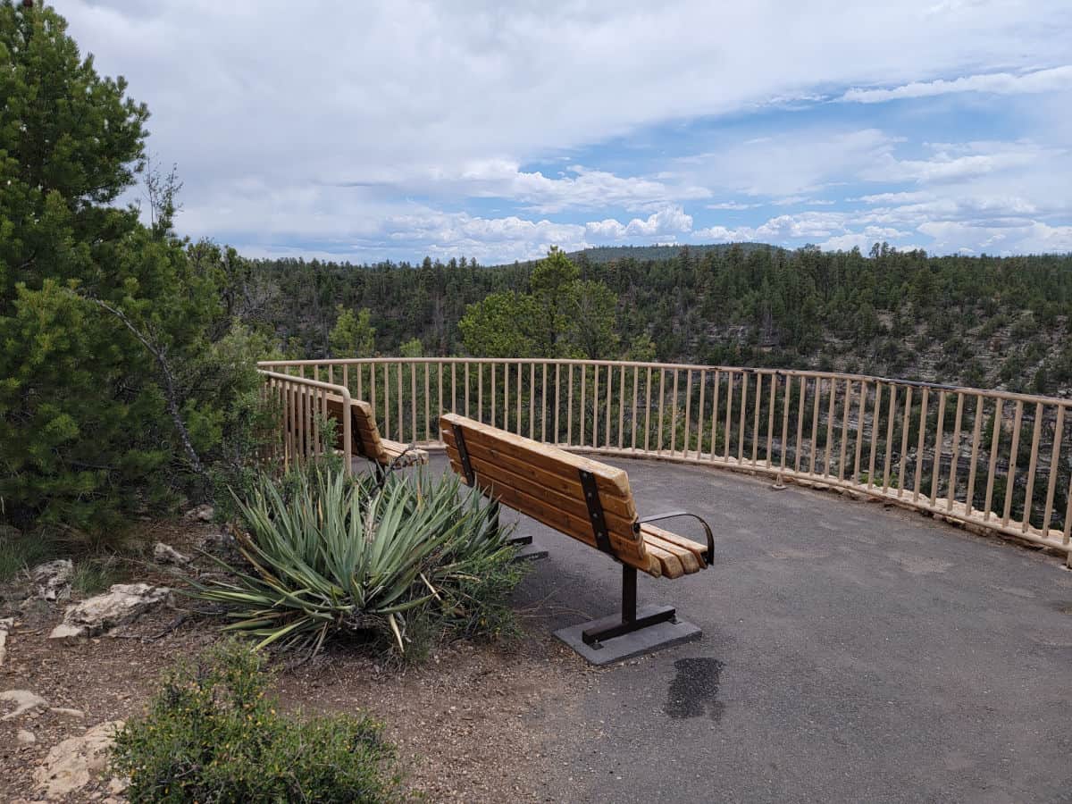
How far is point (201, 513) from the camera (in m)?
5.527
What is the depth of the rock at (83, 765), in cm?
254.1
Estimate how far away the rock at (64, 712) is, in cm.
288.5
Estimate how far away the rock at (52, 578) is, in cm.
399.2
